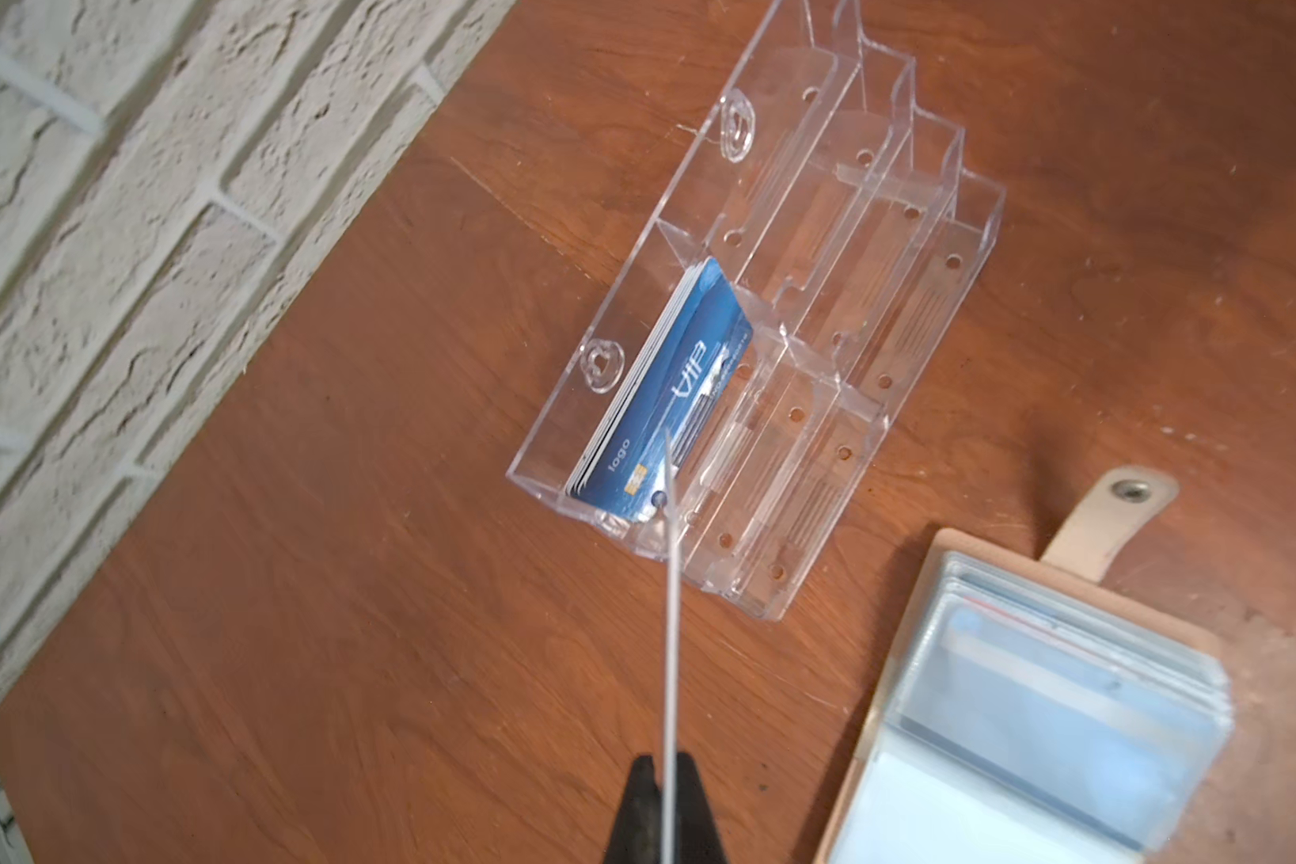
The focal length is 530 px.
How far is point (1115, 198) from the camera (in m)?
0.243
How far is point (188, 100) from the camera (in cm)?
28.1
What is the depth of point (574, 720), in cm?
27.8
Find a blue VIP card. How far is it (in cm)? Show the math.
Pixel: (702, 333)
Edge pixels: (604, 508), (729, 284)
Apparent span = √((729 − 604)² + (508 − 284)²) = 257 px
Actual span ≈ 9.6 cm
Distance from the camera = focal length × actual span / apparent span = 530 × 9.6 / 257 = 19.8 cm
